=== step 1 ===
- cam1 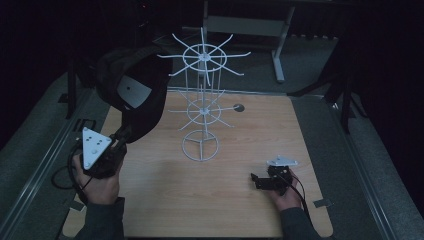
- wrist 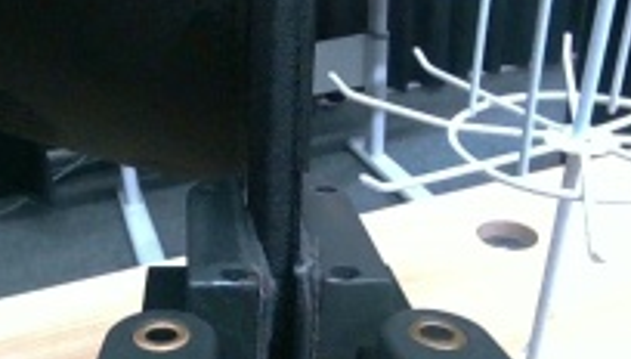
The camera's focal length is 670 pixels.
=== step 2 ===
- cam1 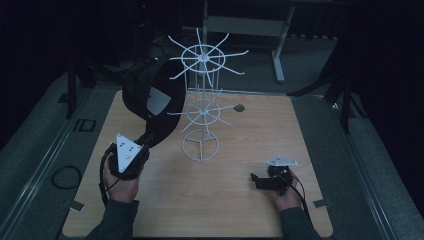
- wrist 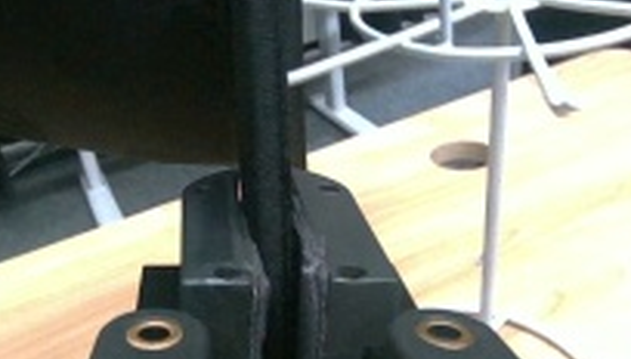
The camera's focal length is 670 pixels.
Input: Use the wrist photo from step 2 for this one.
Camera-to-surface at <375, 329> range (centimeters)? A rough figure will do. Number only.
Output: 8
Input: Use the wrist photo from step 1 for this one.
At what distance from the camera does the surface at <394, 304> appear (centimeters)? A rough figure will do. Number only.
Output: 8
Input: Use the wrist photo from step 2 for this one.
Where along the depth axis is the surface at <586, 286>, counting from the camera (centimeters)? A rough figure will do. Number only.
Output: 42
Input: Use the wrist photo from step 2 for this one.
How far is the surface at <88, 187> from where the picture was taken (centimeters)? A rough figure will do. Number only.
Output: 161
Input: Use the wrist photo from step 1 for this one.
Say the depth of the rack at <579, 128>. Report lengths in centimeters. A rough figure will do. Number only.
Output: 29
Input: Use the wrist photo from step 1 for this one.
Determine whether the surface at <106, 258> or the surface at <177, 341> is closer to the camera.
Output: surface at <177, 341>
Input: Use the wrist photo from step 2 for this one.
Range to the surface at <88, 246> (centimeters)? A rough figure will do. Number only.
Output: 50
